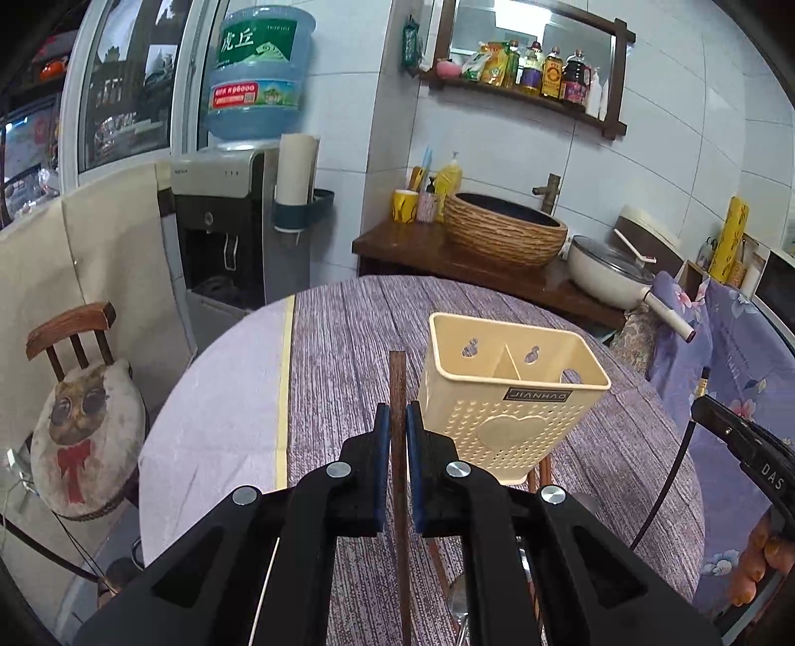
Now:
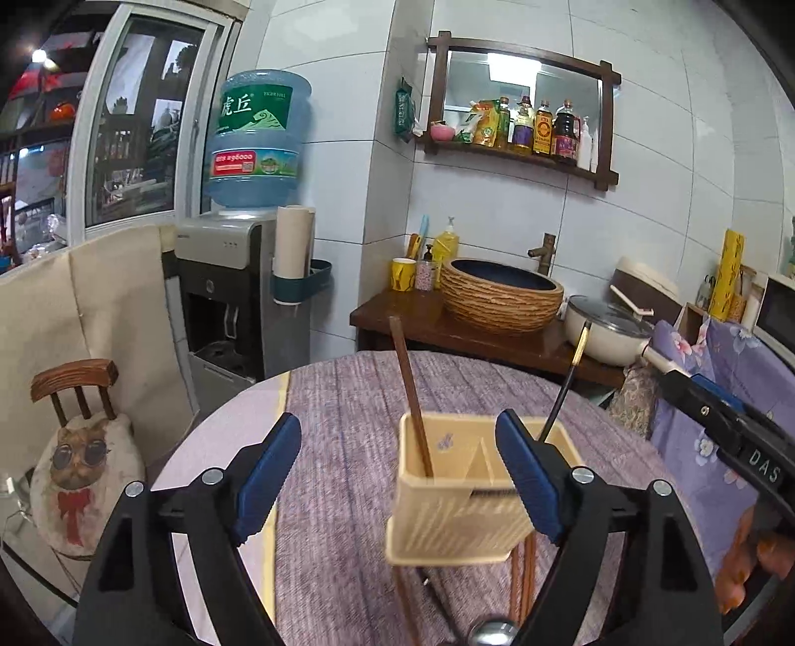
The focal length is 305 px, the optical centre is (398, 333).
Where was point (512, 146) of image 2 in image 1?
[519, 87]
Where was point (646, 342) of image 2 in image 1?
[648, 288]
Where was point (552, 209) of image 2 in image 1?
[558, 152]
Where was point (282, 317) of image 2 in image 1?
[284, 246]
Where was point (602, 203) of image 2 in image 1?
[609, 151]
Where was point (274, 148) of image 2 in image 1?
[277, 79]
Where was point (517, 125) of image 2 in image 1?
[526, 68]
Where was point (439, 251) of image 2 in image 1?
[442, 184]
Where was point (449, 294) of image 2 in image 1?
[454, 224]
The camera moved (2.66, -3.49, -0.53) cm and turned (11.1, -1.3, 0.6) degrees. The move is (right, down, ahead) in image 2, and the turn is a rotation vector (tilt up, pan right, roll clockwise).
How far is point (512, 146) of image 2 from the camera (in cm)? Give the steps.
Same point in image 1: (519, 87)
Lens distortion: too large to triangulate
Estimated depth ≈ 85.6 cm
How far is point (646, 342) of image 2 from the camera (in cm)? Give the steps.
Same point in image 1: (648, 288)
Lens distortion: too large to triangulate
Estimated depth ≈ 60.6 cm
